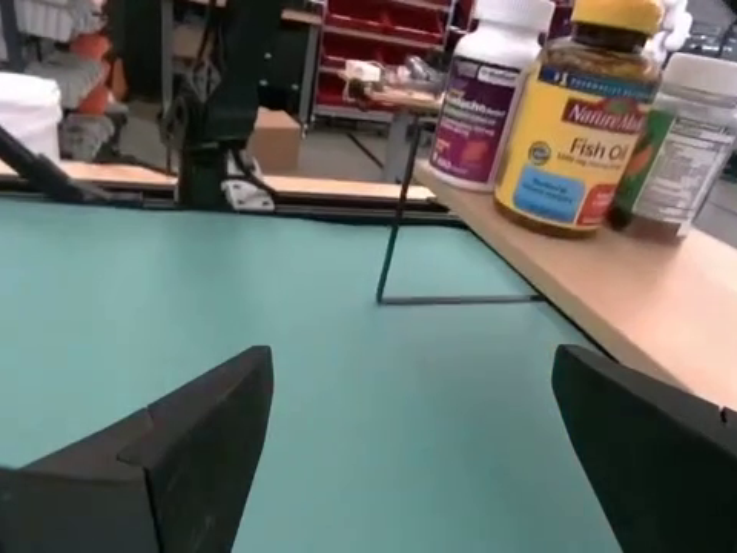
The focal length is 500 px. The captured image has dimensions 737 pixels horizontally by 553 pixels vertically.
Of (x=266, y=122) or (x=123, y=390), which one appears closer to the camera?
(x=123, y=390)

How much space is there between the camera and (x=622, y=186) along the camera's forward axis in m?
0.335

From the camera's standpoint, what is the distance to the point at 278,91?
3432mm

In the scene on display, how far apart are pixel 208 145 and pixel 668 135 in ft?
1.458

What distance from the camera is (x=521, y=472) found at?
33.3 centimetres

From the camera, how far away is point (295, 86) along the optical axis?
3.476m

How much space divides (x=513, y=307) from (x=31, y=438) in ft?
1.424

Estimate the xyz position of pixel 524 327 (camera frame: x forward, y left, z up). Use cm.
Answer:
(49.8, -15.6, -5.2)

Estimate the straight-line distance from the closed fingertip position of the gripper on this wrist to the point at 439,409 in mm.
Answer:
279

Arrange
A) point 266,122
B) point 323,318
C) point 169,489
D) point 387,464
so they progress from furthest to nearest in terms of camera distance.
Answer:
point 266,122
point 323,318
point 387,464
point 169,489

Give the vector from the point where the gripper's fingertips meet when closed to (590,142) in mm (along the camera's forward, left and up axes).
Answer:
(174, -117, 96)

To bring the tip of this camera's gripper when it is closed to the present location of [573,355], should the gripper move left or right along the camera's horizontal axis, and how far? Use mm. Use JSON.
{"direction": "right", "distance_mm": 31}

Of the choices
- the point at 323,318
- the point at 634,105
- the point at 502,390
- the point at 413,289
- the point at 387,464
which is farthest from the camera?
the point at 413,289

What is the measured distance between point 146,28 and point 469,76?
13.593 ft

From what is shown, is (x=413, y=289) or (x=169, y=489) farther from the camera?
(x=413, y=289)

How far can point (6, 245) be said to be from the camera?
447 mm

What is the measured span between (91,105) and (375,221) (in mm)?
2852

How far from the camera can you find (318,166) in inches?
127.06

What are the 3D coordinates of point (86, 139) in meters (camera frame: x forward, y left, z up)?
(2.604, 1.500, 0.731)

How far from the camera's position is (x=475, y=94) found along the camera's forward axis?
1.122 ft

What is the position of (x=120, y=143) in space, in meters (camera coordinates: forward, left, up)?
(3.145, 1.591, 0.852)

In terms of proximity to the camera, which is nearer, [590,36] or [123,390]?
[590,36]

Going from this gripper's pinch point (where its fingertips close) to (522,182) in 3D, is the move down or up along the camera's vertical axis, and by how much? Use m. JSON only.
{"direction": "up", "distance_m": 0.078}

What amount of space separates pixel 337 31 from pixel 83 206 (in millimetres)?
3389

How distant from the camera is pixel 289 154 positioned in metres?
3.115

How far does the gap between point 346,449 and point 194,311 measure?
184 millimetres

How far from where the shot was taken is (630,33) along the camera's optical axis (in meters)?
0.270
